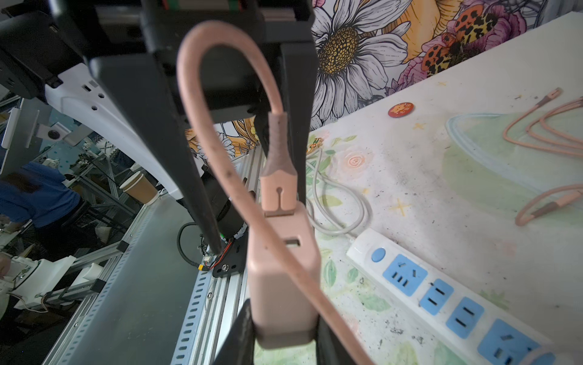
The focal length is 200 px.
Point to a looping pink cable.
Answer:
(221, 158)

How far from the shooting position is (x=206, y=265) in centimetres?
41.6

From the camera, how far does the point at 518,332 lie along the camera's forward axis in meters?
0.167

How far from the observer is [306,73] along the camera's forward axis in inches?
3.82

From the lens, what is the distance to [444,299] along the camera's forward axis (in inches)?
7.91

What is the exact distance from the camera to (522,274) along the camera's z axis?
207mm

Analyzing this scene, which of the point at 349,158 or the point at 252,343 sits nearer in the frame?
the point at 252,343

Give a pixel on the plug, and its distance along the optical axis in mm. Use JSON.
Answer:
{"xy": [278, 189], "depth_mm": 81}

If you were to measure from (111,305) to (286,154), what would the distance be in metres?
0.668

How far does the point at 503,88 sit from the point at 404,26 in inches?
9.40

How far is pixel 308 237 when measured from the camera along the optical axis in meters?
0.075

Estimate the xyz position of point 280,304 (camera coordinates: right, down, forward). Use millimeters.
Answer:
(-2, 36, 71)

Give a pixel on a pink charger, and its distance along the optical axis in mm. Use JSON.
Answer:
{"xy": [282, 277], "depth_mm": 65}

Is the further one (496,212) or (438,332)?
(496,212)

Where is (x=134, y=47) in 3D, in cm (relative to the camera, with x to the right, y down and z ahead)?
(-6.0, -5.4, 8.1)

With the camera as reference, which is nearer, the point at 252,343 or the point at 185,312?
the point at 252,343

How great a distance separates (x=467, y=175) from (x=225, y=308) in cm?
42.4

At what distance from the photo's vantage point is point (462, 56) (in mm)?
505

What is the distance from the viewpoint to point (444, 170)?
0.317 m

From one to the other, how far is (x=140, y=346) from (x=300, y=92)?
1.670 feet
